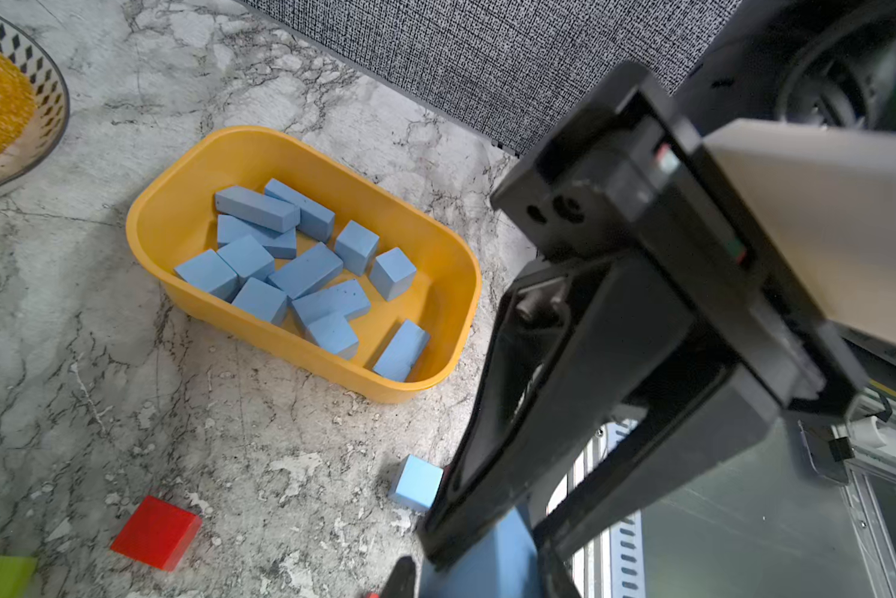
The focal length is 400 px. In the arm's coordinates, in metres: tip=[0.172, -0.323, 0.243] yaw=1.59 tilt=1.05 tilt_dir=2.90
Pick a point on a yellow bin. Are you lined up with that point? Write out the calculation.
Yellow bin: at (460, 269)
Where the gripper would land if lowered straight down: (468, 571)
Error right in the picture ≈ 0.071 m
Error up in the picture ≈ 0.240 m
Picture right, in the arm's axes = (cos(yaw), sin(yaw)) = (cos(1.59), sin(1.59)) = (-0.019, 1.000)
Picture up, in the arm's axes = (-sin(yaw), cos(yaw)) = (-1.000, -0.019)
Move = error right × picture right + error up × picture up = 0.071 × (-0.019, 1.000) + 0.240 × (-1.000, -0.019) = (-0.241, 0.066) m
New position = tip + move = (0.172, -0.323) + (-0.241, 0.066) = (-0.069, -0.257) m
Length of the move = √((-0.241)² + 0.066²) = 0.250 m
Lined up (within 0.02 m)? 0.250 ≥ 0.02, so no
